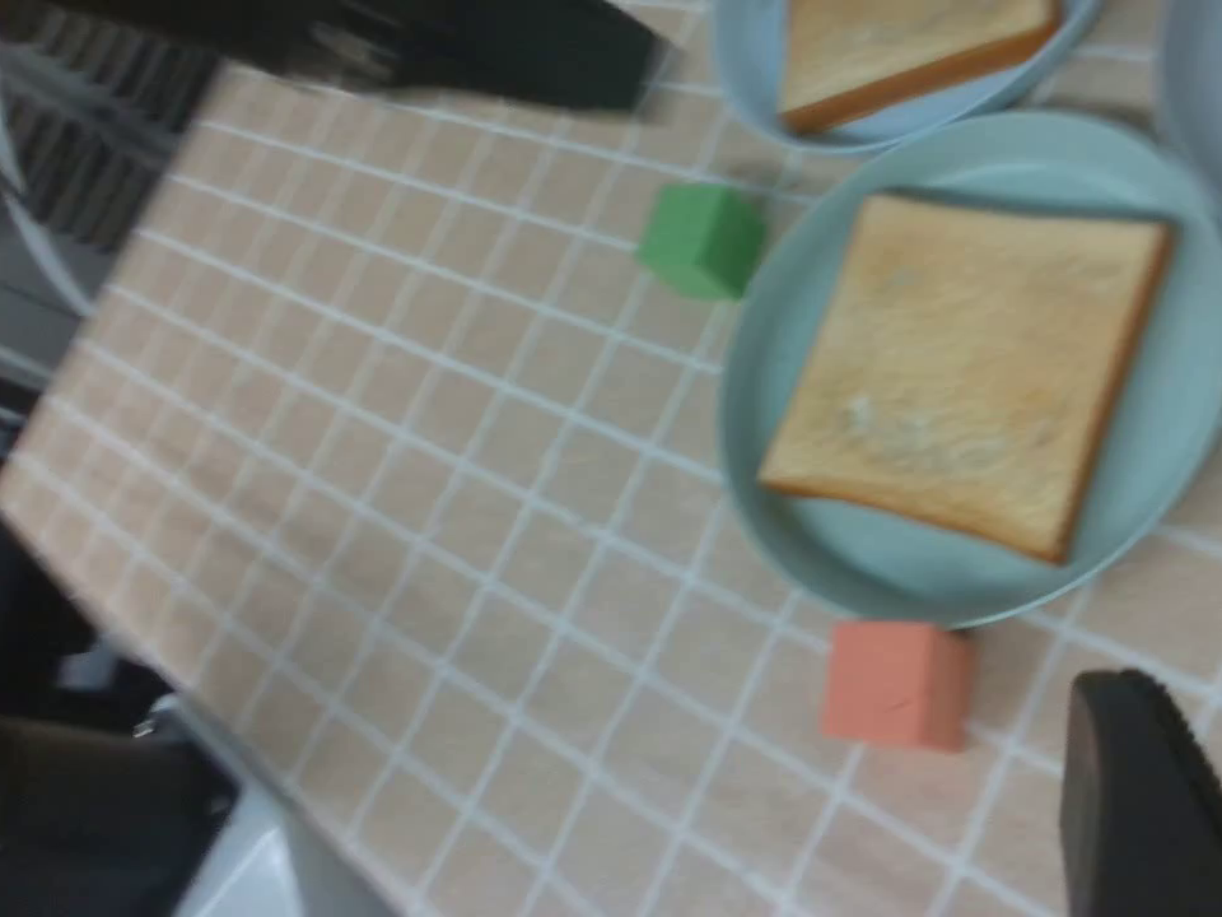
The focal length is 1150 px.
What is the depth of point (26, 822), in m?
0.468
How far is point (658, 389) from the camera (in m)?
0.496
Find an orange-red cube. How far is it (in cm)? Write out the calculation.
Pixel: (896, 682)
Edges: (828, 675), (971, 694)
Size in the image = √((971 − 828)² + (694 − 675)²) = 144 px
Actual size ≈ 4.7 cm
Distance = focal length × actual size / size in the image = 1150 × 4.7 / 144 = 37.5 cm
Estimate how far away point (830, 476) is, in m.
0.413
